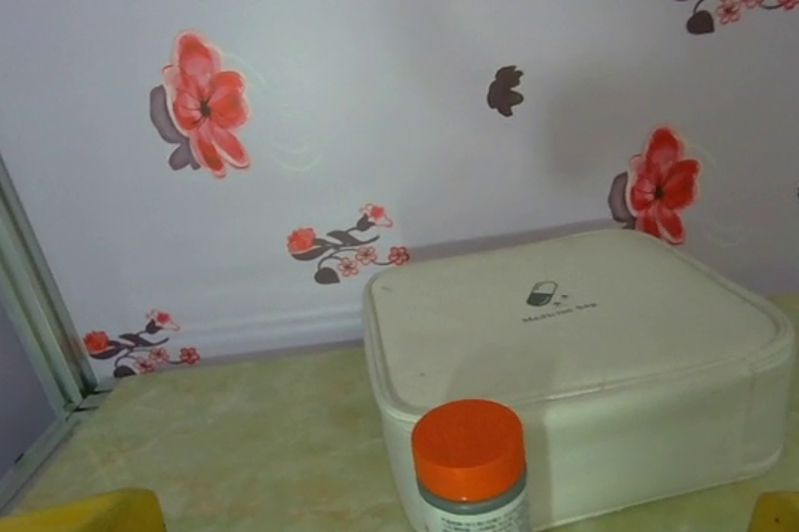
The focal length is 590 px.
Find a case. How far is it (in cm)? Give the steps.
Position in the image: (641, 367)
Edge pixels: (381, 413), (793, 341)
Apparent size = √((793 - 381)² + (413 - 341)²) = 418 px
True size ≈ 24.3 cm
Distance = focal length · true size / apparent size = 590 · 24.3 / 418 = 34.3 cm
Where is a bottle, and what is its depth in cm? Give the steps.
Position in the image: (468, 441)
Edge pixels: (425, 521), (527, 511)
Apparent size = √((527 - 425)² + (521 - 511)²) = 102 px
True size ≈ 4.7 cm
Distance = focal length · true size / apparent size = 590 · 4.7 / 102 = 27.2 cm
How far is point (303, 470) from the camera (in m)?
0.42
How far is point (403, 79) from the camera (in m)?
0.51
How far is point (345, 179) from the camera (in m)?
0.54
